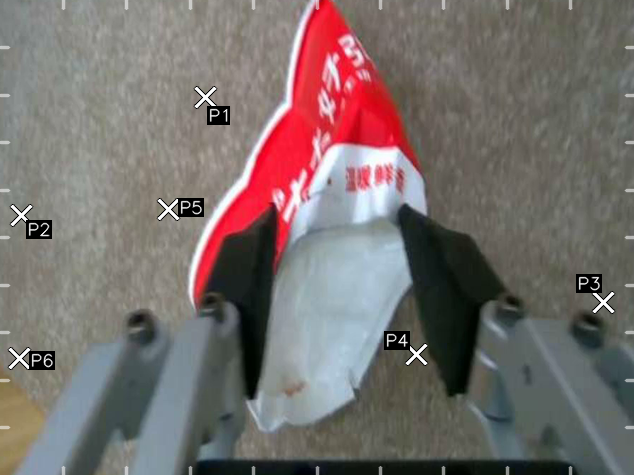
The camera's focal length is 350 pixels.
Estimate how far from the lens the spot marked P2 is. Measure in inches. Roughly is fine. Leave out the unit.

15

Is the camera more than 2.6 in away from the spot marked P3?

Yes.

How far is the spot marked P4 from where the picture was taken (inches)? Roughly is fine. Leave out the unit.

7

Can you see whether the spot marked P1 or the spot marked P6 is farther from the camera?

spot marked P6

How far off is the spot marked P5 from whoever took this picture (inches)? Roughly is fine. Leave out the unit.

10

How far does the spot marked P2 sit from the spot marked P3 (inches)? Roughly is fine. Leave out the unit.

20

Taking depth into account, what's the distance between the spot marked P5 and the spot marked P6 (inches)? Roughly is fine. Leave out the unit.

9

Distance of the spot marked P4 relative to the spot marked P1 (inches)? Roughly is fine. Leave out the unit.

8

